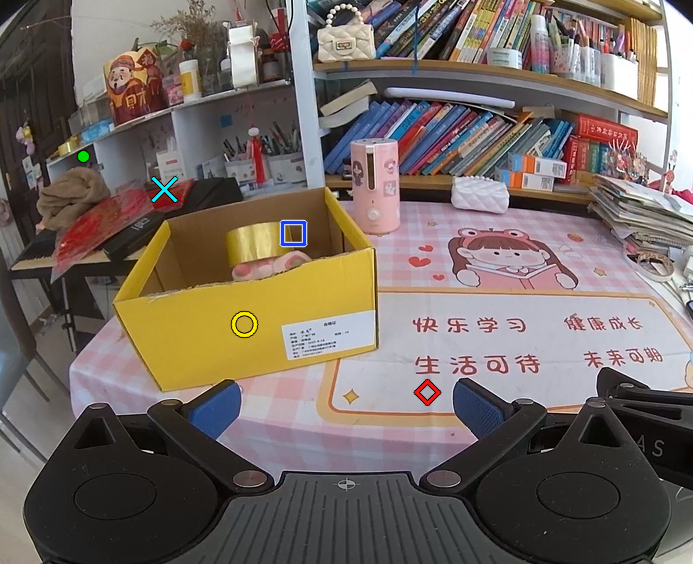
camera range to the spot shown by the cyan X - 80 cm
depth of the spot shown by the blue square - 48 cm
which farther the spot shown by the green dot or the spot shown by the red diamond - the spot shown by the green dot
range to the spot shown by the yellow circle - 28 cm
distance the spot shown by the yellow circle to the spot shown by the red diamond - 18 cm
